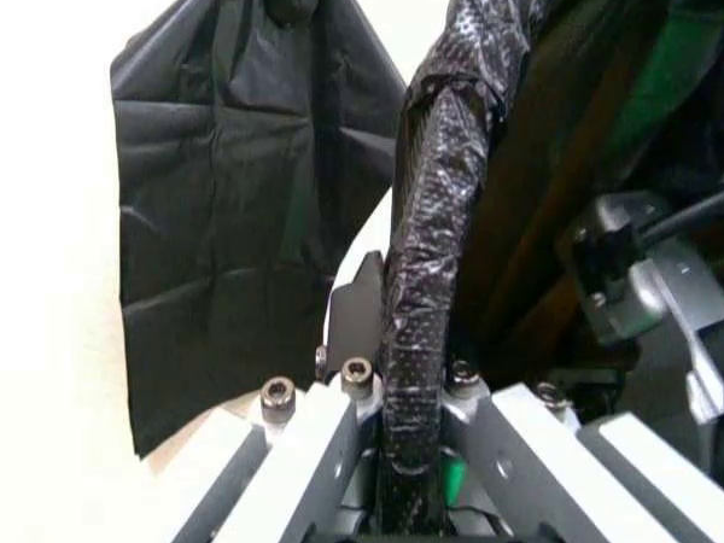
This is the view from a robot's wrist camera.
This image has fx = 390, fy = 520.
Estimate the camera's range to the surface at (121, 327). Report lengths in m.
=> 0.377 metres
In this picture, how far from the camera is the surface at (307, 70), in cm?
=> 38.1 centimetres
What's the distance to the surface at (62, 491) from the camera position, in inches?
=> 15.1 inches
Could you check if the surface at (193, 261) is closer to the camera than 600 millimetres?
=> yes
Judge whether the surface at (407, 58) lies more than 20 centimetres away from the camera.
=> yes
